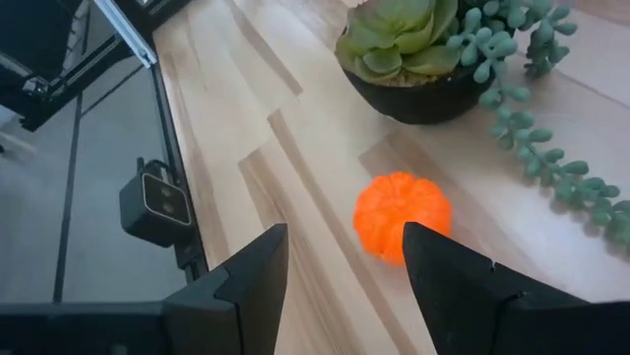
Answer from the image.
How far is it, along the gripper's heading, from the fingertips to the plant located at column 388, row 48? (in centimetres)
8.5
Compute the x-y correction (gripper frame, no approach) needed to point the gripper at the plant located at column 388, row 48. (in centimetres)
right 2.7; up 6.1
